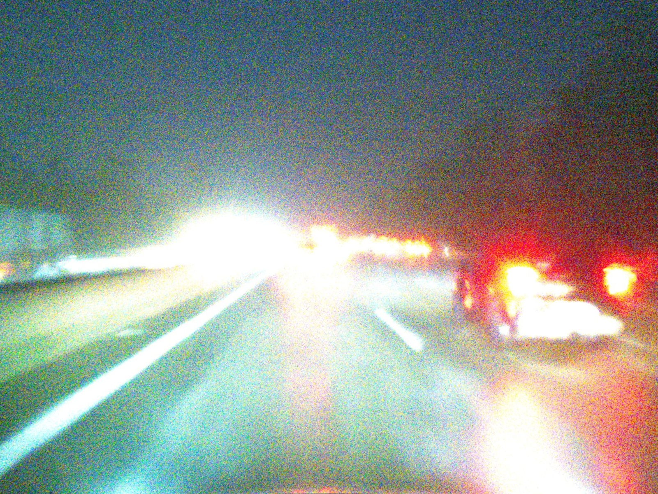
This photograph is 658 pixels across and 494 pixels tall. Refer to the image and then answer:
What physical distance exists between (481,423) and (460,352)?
418cm

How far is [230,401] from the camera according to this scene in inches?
260

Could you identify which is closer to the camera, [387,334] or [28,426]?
[28,426]

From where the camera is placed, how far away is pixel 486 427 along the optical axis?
589cm

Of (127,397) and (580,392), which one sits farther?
(580,392)

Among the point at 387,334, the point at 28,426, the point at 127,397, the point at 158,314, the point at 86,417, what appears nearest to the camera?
the point at 28,426

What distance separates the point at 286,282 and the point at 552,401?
2225cm

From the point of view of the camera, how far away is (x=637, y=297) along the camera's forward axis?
812 centimetres

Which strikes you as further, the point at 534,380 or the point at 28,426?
the point at 534,380

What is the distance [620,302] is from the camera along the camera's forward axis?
8113mm

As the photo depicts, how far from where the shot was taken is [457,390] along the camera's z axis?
7263 mm

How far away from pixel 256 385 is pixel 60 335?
3.53m

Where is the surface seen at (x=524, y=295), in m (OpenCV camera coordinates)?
(2.43, 0.57, 8.30)

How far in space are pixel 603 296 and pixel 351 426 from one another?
3.95 metres

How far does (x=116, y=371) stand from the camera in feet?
25.7

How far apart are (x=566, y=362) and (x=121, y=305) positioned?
8019 millimetres

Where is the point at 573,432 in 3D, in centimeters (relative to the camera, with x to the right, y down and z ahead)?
(209, 150, 569)

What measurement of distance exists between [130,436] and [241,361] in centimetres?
353

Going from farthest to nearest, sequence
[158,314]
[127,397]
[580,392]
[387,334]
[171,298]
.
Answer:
[171,298], [158,314], [387,334], [580,392], [127,397]

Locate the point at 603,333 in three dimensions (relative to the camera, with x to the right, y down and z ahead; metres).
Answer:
(3.33, 1.00, 8.11)

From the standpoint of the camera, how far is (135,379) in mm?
7675

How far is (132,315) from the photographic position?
12868 millimetres

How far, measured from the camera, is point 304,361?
903 centimetres
